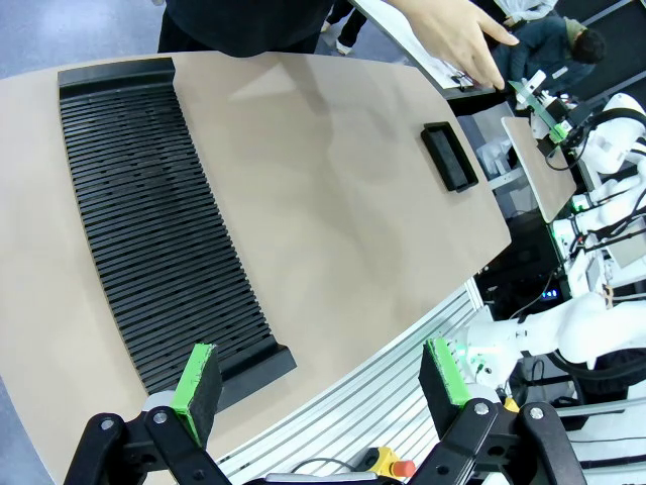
**Question:** Please verify whether the lens is less than 60 centimeters from the spot at pixel (66, 117). Answer yes or no.
**Answer:** yes

**Question:** Please verify whether the lens is less than 20 centimeters from the spot at pixel (440, 362). Answer yes or no.
**Answer:** yes

**Question:** Please verify whether the lens is less than 100 centimeters from the spot at pixel (377, 207). Answer yes or no.
**Answer:** yes

**Question:** Please verify whether the lens is less than 150 centimeters from the spot at pixel (344, 294). Answer yes or no.
**Answer:** yes

**Question:** Please verify whether the lens is less than 10 centimeters from the spot at pixel (54, 453). Answer yes or no.
**Answer:** no

**Question:** Please verify whether the lens is less than 40 centimeters from the spot at pixel (462, 350). Answer yes or no.
**Answer:** no

**Question:** How far is the spot at pixel (580, 84) from me, looking through this camera? Tell me briefly.
**Answer:** I'd estimate 338.3 centimeters.

**Question:** Quick check: how far is the spot at pixel (377, 207) from the spot at pixel (462, 350)? Tell me briefly.
**Answer:** Best guess: 52.9 centimeters.

